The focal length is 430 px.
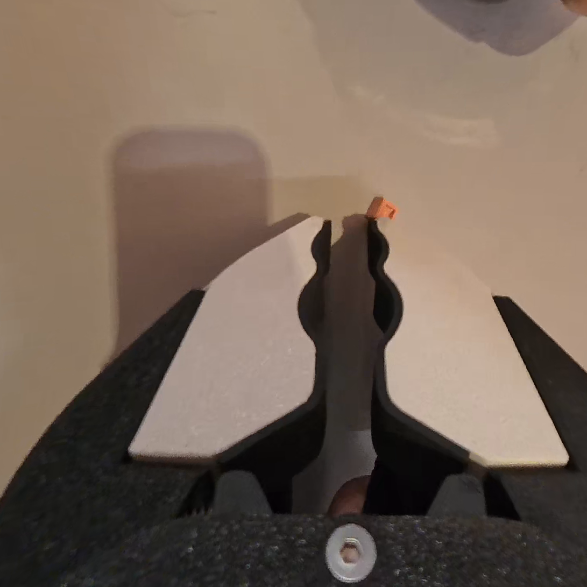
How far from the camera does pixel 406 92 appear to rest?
14.4 cm

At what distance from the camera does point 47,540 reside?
0.204ft

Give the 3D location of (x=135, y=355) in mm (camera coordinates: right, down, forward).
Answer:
(-27, 10, 86)

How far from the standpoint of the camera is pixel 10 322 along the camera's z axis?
0.147m

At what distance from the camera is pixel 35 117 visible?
0.474 ft

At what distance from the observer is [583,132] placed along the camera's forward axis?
144 mm

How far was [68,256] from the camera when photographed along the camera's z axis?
0.146 metres

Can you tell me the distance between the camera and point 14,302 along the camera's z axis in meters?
0.147

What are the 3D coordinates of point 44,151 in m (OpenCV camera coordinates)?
(-0.076, -0.047, 0.145)

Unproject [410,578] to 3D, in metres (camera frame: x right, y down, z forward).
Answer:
(0.014, 0.031, 0.050)

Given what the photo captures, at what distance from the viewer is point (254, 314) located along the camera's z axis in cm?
9.2

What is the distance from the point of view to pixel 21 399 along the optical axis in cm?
14.8
